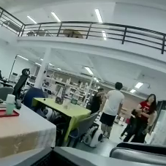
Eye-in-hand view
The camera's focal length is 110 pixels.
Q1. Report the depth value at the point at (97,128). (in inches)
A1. 89.6 inches

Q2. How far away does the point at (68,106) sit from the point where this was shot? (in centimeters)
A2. 145.1 centimeters

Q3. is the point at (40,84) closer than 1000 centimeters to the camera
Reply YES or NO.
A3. YES

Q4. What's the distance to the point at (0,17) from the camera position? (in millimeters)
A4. 3636 millimeters

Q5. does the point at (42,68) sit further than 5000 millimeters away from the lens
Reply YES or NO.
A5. NO

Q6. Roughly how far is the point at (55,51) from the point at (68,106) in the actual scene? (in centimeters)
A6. 383.2 centimeters

